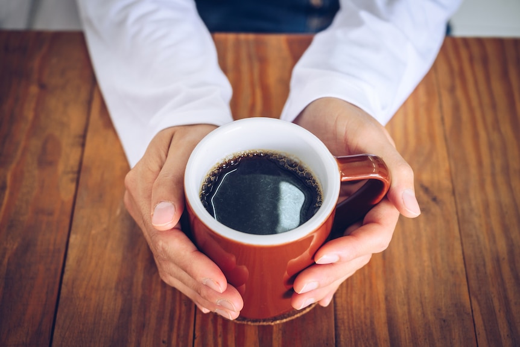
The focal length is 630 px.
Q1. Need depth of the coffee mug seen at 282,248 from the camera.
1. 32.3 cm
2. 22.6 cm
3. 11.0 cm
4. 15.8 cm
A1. 1

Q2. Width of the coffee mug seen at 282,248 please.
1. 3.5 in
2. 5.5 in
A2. 1

